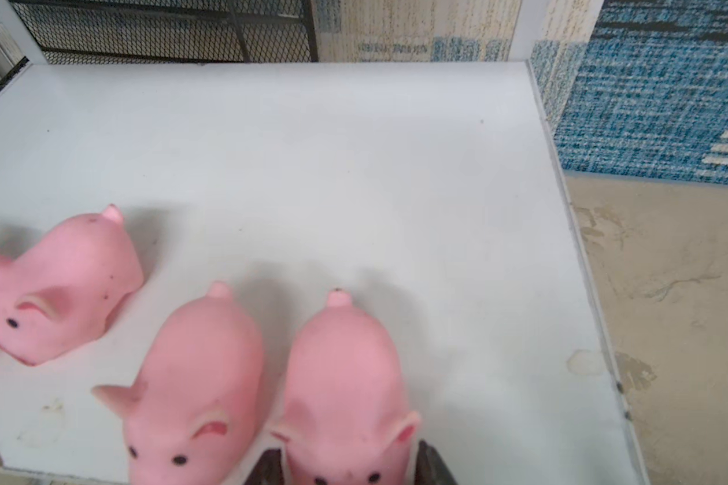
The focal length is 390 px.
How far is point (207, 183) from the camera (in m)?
0.167
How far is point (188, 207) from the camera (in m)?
0.159
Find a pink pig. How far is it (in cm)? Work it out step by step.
Position in the image: (188, 405)
Opposite edges: (148, 352), (244, 452)
Span in pixels = √((244 - 148)² + (452 - 352)²) = 139 px
True span ≈ 3.3 cm
Distance = focal length · true span / span in pixels = 390 · 3.3 / 139 = 9.3 cm
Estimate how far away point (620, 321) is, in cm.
29.3
